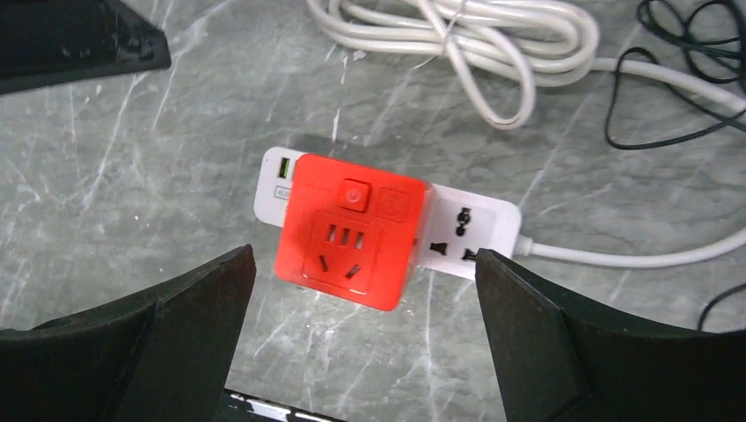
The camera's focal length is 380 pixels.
<question>Which direction, left or right as seen by the camera, moves the white power strip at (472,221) horizontally farther from the plug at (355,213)?
(A) left
(B) right</question>
<answer>B</answer>
<question>One person says the plug is left of the white power strip in the camera view; another says right. Which word did the correct person use: right or left?
(A) left
(B) right</question>
<answer>A</answer>
